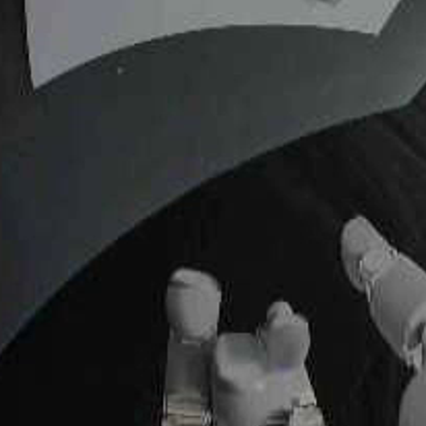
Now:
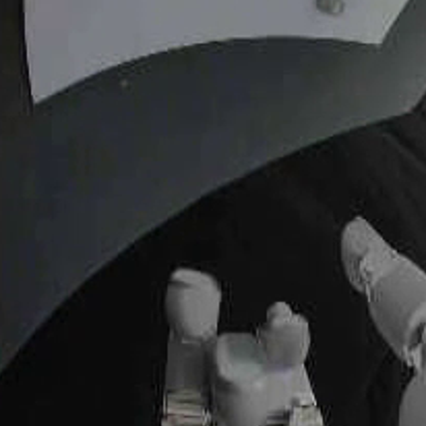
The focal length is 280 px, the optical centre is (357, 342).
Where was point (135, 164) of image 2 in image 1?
[129, 151]
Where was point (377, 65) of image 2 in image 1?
[375, 55]
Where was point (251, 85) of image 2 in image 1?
[248, 74]
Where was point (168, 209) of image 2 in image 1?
[163, 199]
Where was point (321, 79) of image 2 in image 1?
[319, 70]
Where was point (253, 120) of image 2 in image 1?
[250, 110]
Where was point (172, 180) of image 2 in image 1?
[167, 169]
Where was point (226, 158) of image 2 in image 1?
[222, 147]
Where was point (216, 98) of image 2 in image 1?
[212, 85]
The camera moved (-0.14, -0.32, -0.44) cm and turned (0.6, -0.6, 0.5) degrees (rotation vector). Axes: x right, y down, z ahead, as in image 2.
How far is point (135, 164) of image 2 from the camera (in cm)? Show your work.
Same point in image 1: (129, 151)
Lens distortion: too large to triangulate
Depth by eye ≈ 17.1 cm
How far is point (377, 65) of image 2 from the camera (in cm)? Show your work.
Same point in image 1: (375, 55)
Lens distortion: too large to triangulate
Depth by eye ≈ 36.9 cm
